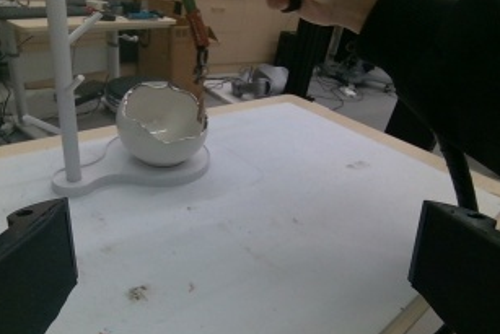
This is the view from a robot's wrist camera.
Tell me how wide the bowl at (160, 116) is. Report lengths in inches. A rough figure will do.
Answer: I'd put it at 5 inches.
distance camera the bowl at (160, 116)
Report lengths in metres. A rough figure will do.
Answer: 0.57 metres from the camera.
